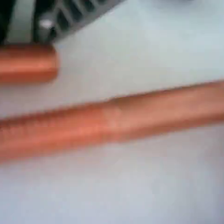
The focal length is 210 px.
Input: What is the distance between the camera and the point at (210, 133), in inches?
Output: 5.6 in.
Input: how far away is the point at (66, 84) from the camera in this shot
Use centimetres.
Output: 12.3 cm.
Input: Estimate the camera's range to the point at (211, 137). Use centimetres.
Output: 14.3 cm.
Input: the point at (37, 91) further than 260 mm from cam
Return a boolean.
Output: False
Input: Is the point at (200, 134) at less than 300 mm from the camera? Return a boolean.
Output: True
